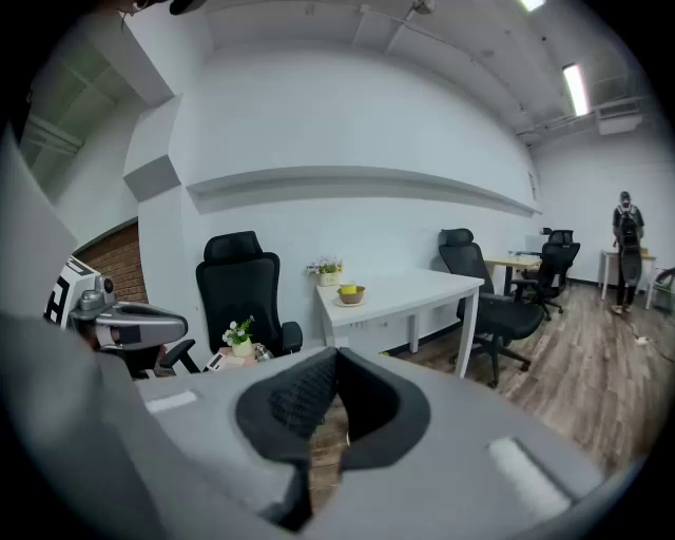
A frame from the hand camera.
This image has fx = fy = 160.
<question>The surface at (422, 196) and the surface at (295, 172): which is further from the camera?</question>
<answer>surface at (422, 196)</answer>
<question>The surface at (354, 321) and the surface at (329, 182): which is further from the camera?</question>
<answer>surface at (329, 182)</answer>
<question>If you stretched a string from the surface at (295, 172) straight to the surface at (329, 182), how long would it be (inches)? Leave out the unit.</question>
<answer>9.4</answer>
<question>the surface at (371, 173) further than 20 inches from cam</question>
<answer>yes</answer>
